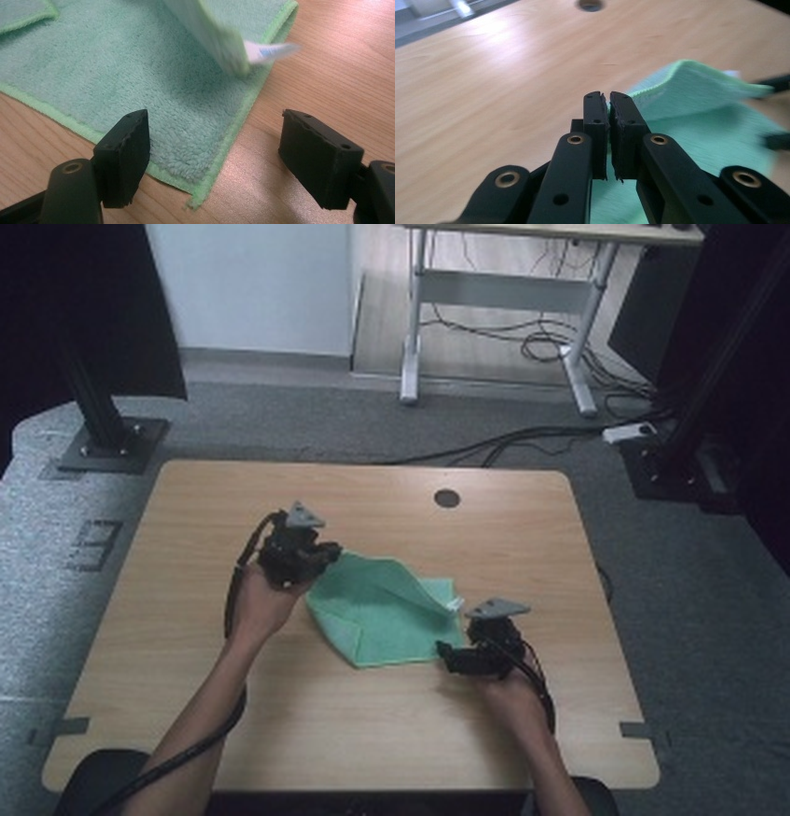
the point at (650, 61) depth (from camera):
0.28 m.
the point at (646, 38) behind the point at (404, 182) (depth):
0.12 m.
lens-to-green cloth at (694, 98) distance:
0.21 m.
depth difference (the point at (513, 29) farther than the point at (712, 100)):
0.09 m.
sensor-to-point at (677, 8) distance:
0.35 m.
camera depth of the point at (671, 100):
0.21 m.
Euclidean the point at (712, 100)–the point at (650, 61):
0.10 m.
